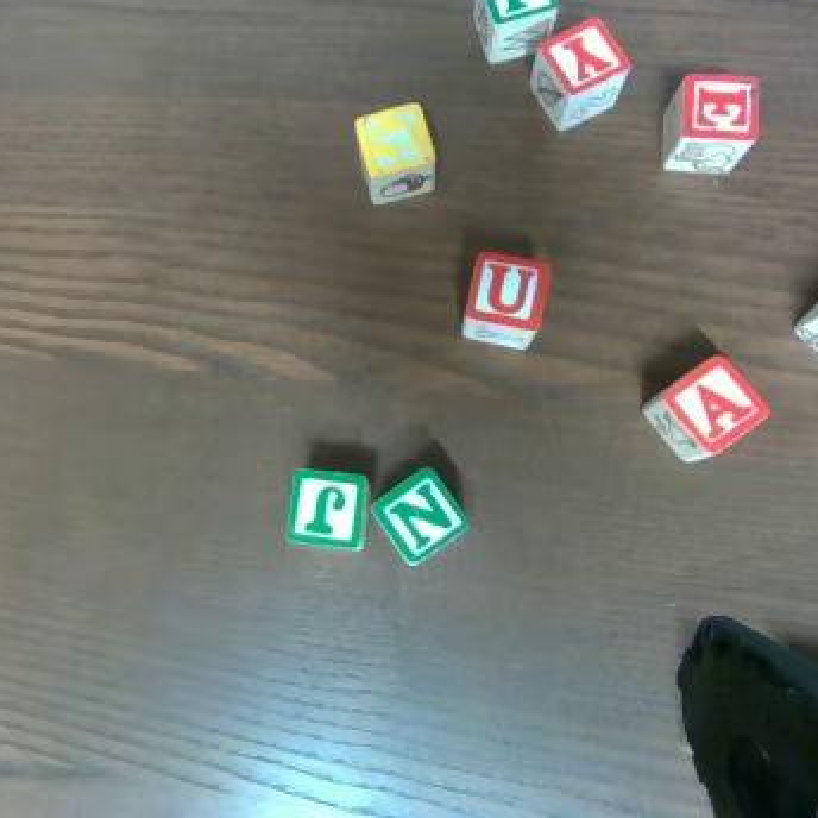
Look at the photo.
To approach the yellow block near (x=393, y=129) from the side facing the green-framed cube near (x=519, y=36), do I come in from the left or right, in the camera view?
right
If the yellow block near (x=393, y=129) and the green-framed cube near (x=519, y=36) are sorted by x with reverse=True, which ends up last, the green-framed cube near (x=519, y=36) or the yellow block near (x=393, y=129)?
the yellow block
